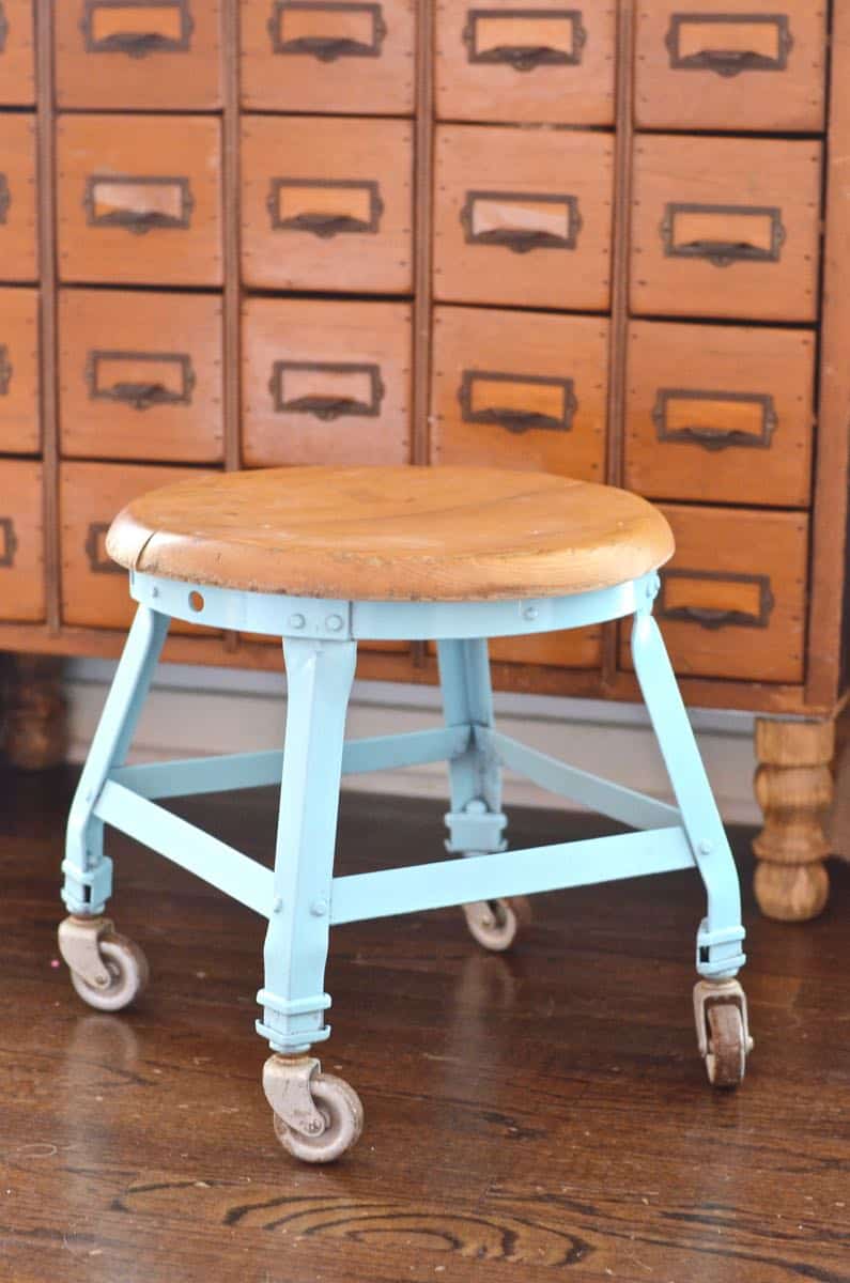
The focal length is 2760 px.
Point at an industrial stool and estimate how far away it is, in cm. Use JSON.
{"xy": [321, 616], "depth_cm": 172.5}
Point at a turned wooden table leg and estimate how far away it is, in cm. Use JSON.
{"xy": [793, 816], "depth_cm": 215.3}
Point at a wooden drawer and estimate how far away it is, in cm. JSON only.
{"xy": [726, 227], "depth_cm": 203.0}
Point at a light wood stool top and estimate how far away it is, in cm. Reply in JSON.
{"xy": [391, 532], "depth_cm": 176.0}
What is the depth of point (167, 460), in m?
2.170
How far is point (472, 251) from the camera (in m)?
2.077
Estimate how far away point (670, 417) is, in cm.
207.0
